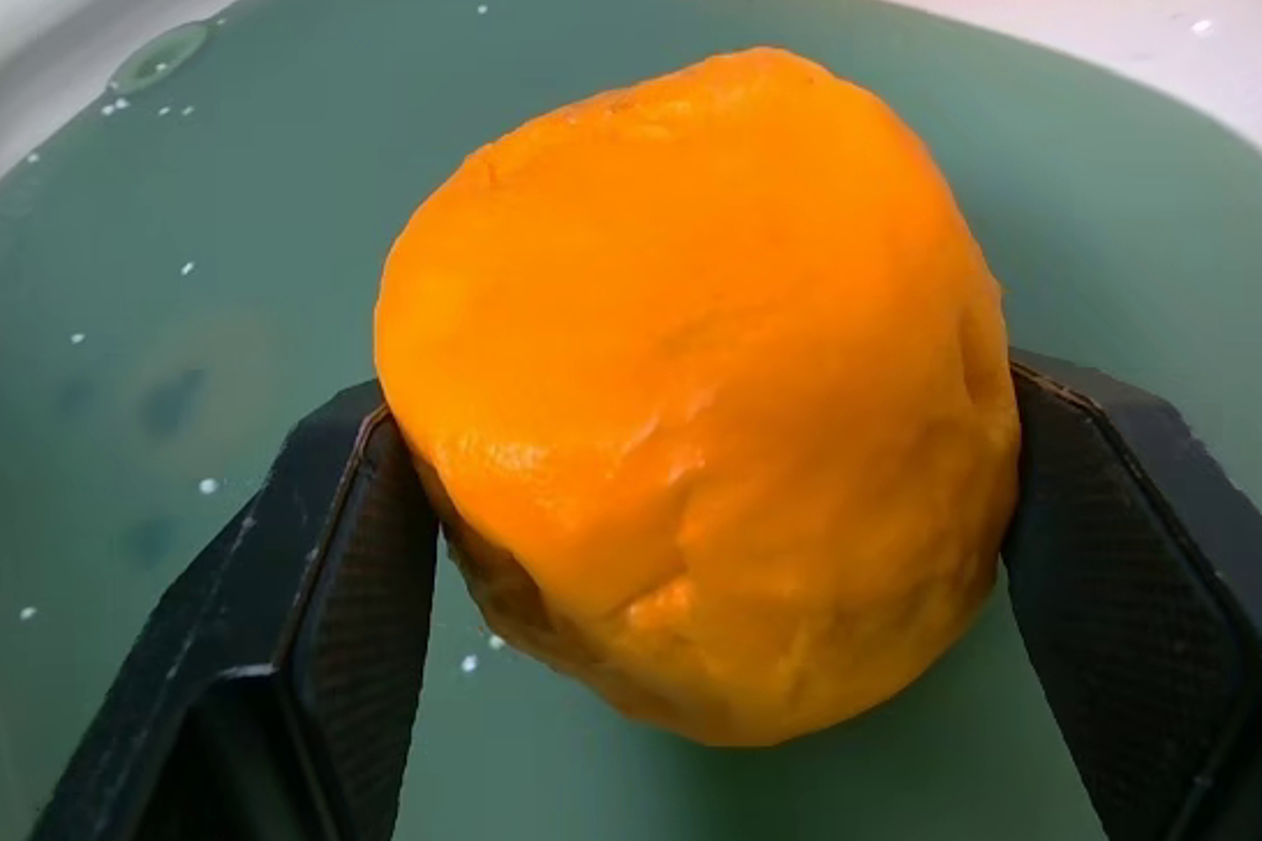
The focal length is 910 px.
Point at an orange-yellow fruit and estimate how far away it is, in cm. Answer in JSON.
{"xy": [689, 331], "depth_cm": 7.0}
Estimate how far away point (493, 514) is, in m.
0.072
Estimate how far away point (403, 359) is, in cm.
7.8
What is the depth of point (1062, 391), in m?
0.079
